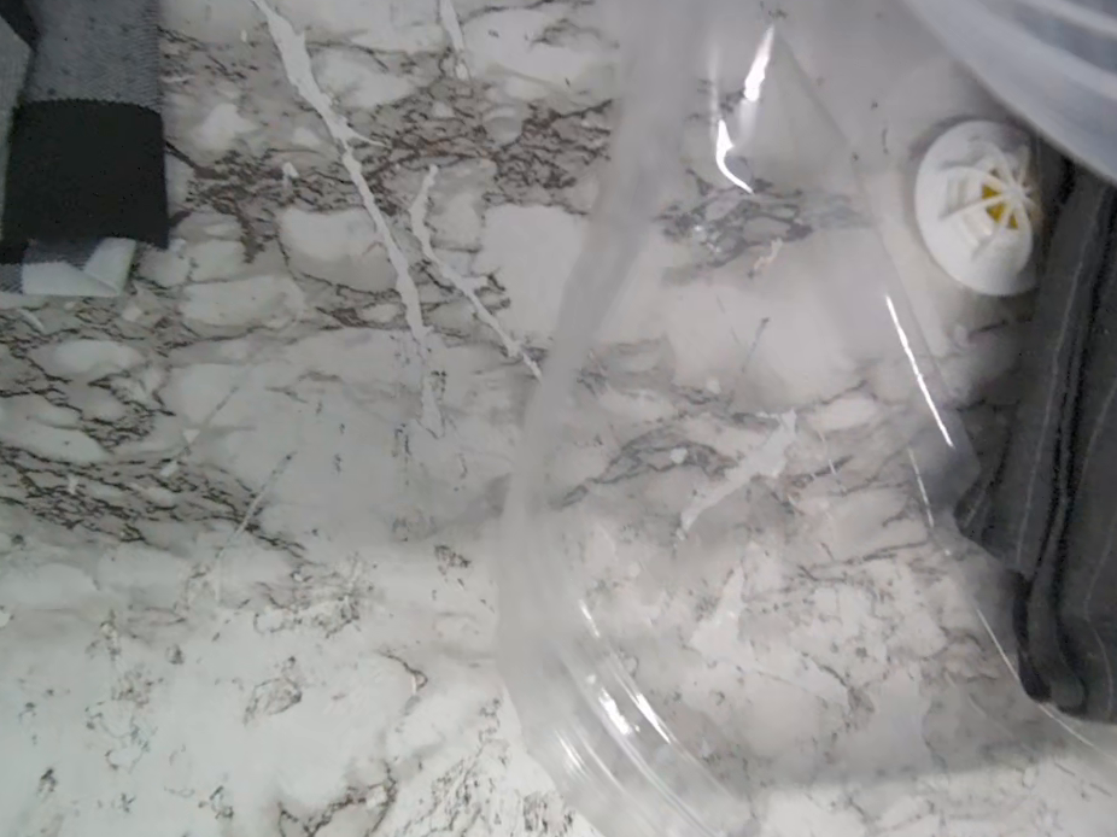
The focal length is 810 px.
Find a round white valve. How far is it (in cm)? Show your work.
Pixel: (978, 202)
Endpoints: (963, 287), (990, 119)
Size in pixels = √((990 − 963)² + (287 − 119)²) = 170 px
Actual size ≈ 5.5 cm
Distance = focal length × actual size ÷ size in pixels = 810 × 5.5 ÷ 170 = 26.2 cm
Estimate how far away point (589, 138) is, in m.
0.246
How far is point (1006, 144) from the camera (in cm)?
26.7
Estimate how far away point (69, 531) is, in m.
0.212
